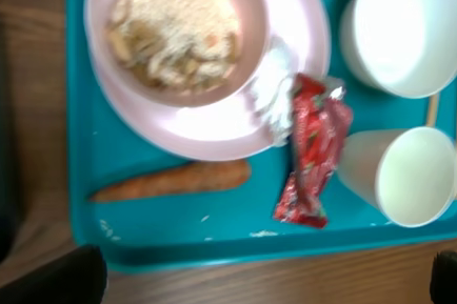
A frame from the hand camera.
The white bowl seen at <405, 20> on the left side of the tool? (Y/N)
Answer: N
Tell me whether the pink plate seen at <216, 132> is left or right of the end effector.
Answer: It's left for the pink plate seen at <216, 132>.
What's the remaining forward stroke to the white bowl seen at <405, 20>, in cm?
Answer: Looks like 28.3 centimeters.
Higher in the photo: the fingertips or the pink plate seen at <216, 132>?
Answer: In the photo, the pink plate seen at <216, 132> appears higher than the fingertips.
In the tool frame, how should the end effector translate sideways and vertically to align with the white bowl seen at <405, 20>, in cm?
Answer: Move 13.4 centimeters right and 3.2 centimeters up.
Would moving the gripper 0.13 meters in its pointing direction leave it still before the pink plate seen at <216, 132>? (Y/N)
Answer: Y
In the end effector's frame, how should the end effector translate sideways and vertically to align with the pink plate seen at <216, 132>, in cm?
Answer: It's 4.4 centimeters left and 4.7 centimeters down.
